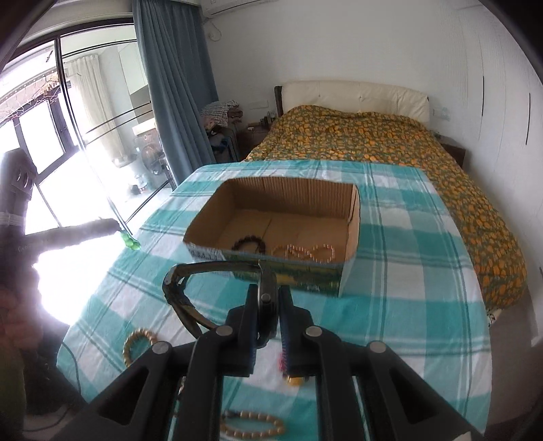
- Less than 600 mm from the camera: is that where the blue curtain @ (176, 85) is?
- No.
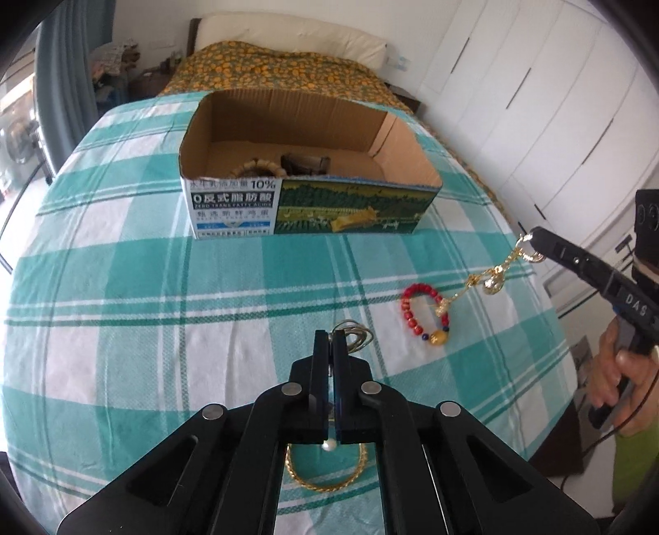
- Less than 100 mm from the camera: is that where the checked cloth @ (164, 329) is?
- No.
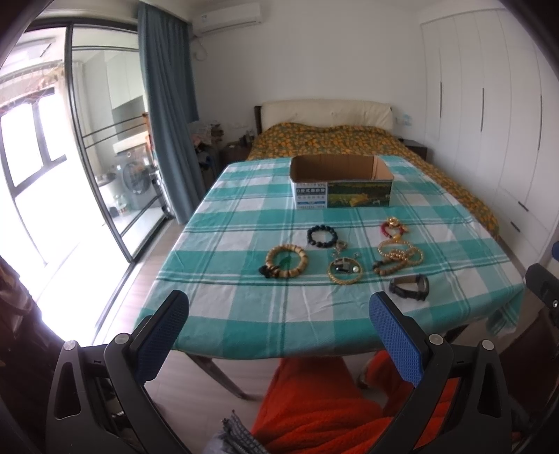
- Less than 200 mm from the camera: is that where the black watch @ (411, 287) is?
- No.
